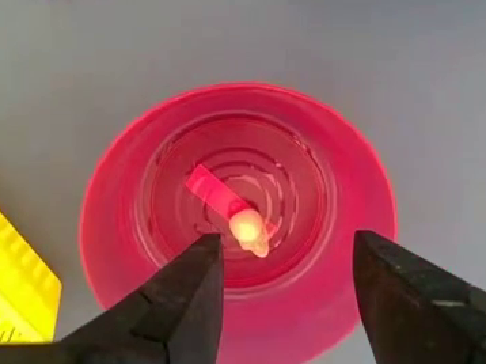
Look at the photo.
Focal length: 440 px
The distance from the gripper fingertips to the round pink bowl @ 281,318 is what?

4.0 in

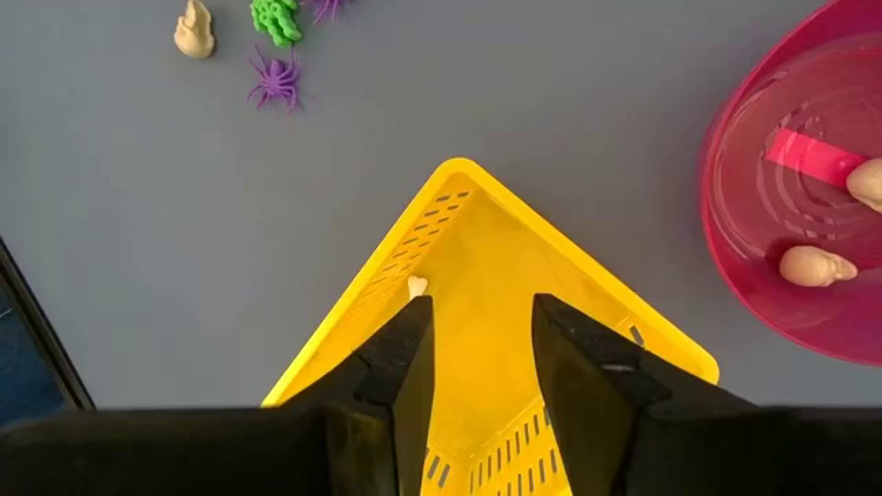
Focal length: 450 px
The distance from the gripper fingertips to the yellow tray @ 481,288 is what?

4.0 in

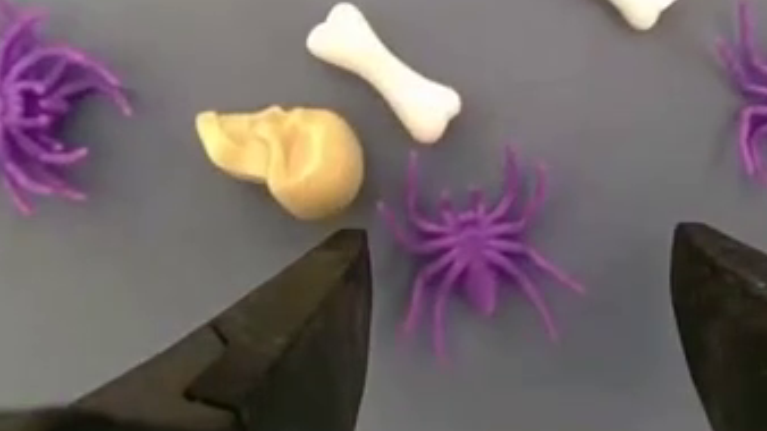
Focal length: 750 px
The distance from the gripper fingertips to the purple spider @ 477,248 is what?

0.3 in

